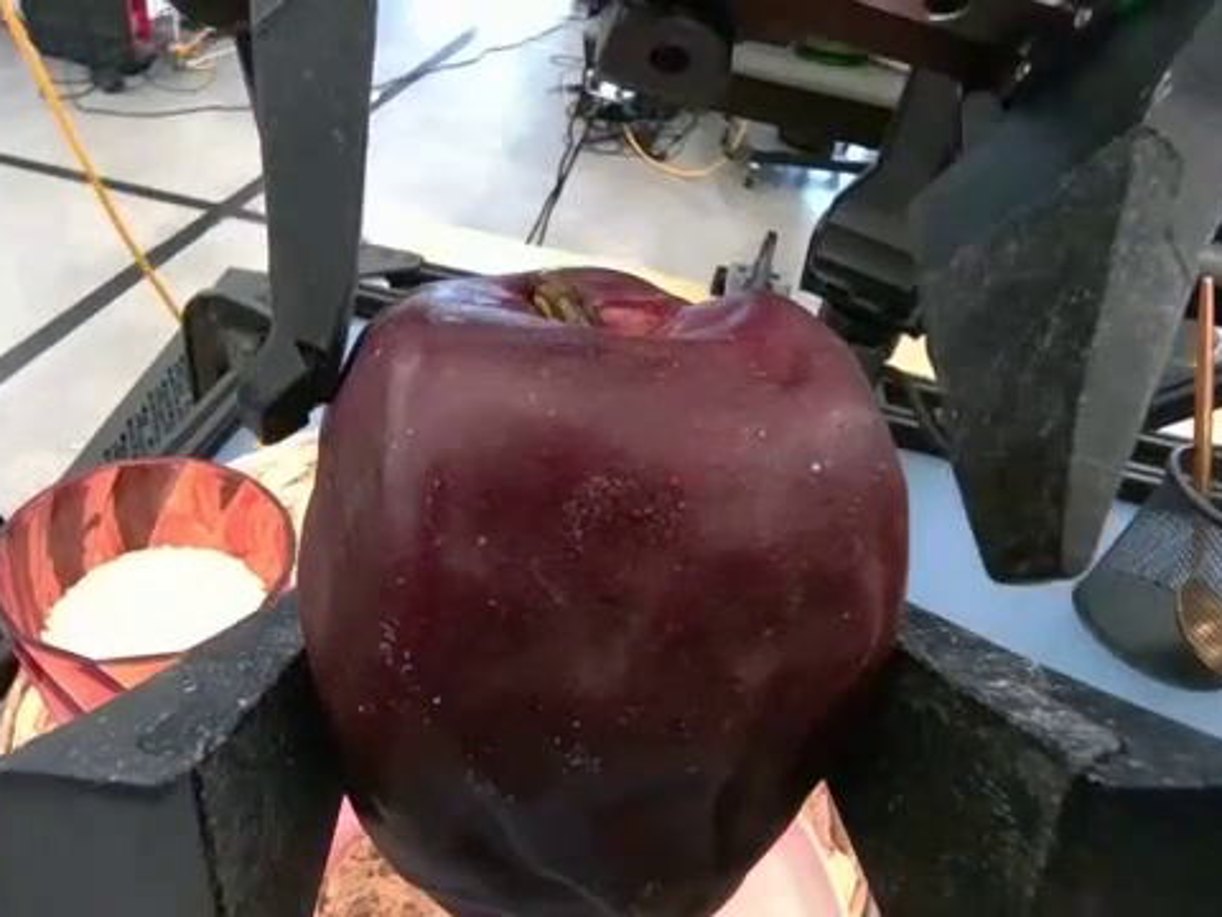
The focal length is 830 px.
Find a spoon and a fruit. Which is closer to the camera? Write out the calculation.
Spoon: pixel (1202, 612), depth: about 41.4 cm
Fruit: pixel (362, 691), depth: about 7.5 cm
Comparison: 7.5 < 41.4
Answer: fruit
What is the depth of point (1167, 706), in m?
0.416
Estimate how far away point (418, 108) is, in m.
3.549
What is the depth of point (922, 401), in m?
0.579
